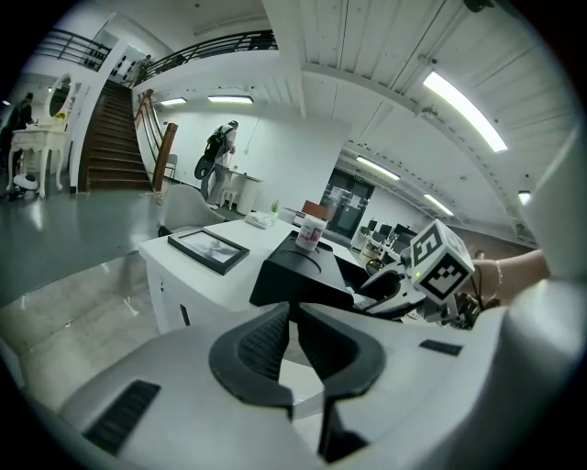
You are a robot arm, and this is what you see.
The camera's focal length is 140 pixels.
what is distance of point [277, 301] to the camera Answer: ~0.19 meters.
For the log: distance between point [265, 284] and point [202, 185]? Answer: ~2.79 meters.
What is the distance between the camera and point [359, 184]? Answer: ~4.10 meters.
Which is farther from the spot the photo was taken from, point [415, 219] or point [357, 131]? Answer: Point [415, 219].
